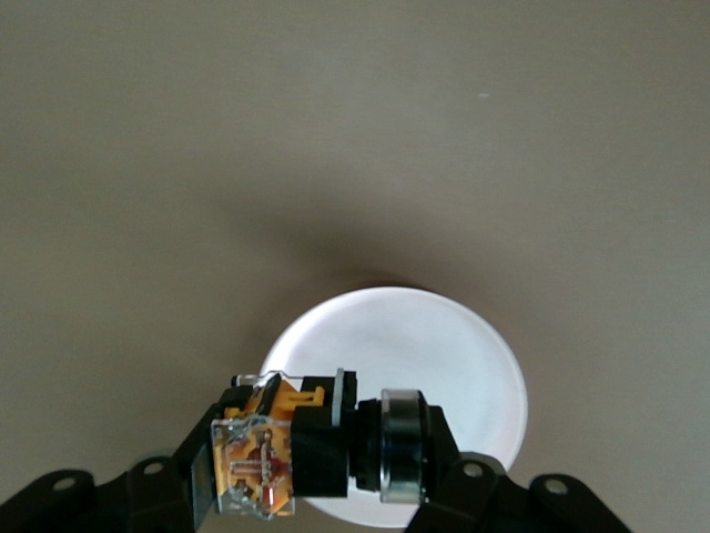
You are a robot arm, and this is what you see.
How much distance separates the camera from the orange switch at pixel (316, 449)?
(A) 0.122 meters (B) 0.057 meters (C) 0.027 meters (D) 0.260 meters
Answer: A
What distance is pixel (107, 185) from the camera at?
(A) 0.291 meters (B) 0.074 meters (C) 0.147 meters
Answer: A
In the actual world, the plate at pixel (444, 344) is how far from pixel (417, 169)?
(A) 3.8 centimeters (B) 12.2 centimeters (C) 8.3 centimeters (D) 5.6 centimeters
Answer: B
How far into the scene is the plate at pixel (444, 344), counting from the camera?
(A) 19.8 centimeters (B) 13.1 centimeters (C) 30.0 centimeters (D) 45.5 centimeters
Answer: C
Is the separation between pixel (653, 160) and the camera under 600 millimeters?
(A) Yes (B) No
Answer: A
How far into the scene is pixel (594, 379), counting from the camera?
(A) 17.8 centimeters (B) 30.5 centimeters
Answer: B
